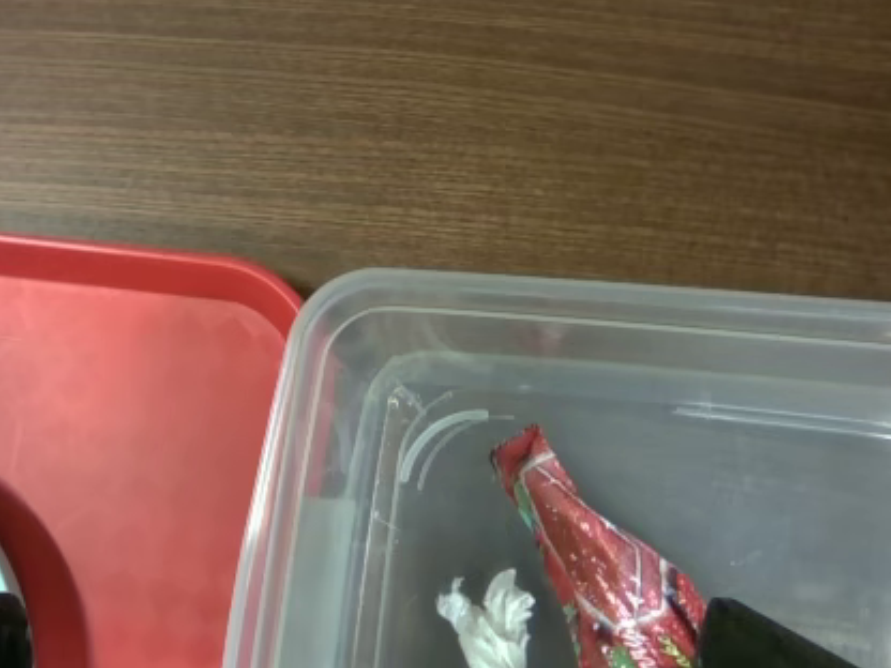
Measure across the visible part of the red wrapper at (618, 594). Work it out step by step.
Actual size ≈ 3.7 cm
Opposite edges: (566, 615), (678, 572)
Apparent size = √((678 - 566)² + (615 - 572)²) = 120 px
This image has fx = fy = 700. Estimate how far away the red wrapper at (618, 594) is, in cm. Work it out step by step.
Distance = focal length · actual size / apparent size = 700 · 3.7 / 120 = 21.6 cm
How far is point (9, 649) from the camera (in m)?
0.09
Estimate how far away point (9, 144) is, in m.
0.29
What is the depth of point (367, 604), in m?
0.24
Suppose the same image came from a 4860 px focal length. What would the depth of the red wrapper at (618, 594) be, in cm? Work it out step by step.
Distance = focal length · actual size / apparent size = 4860 · 3.7 / 120 = 149.8 cm
